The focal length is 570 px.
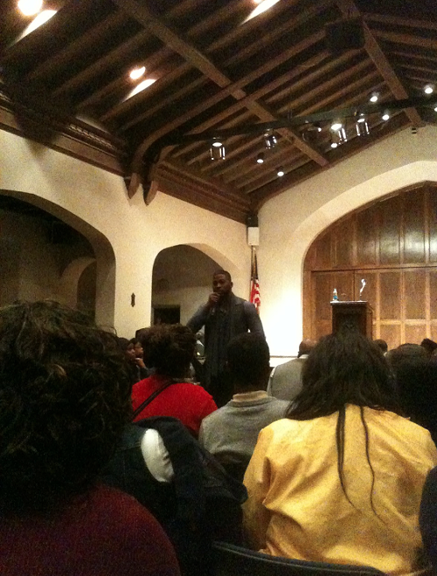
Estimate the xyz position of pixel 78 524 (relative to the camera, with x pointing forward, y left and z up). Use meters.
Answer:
(0.81, 0.20, -0.34)

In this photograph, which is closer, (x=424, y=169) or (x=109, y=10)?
(x=109, y=10)

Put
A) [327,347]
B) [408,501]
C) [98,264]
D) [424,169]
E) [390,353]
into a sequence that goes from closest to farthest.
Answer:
[408,501] → [327,347] → [390,353] → [98,264] → [424,169]

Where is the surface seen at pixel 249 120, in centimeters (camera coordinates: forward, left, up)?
(713, -38, 209)

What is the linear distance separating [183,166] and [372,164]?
300cm

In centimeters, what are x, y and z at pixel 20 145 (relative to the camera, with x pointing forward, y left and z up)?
(527, 182, 131)

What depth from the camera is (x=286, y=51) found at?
19.4 ft

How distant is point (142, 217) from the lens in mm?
6922

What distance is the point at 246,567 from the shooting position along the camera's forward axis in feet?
4.02

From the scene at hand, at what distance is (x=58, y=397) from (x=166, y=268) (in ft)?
31.5

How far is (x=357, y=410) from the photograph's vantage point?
1.55 metres

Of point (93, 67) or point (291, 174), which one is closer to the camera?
point (93, 67)

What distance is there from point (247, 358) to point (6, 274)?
21.5 ft

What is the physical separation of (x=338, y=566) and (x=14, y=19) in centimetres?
472

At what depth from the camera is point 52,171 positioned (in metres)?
5.64

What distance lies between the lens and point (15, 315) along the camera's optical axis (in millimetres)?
862

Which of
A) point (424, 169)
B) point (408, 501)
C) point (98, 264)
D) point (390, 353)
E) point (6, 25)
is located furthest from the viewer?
point (424, 169)

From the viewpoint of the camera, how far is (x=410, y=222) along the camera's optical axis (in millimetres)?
9047

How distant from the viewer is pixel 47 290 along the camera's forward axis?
8531 mm

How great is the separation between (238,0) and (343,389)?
4.37 m

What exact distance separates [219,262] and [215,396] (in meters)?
5.14

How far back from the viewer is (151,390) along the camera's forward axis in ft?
8.26
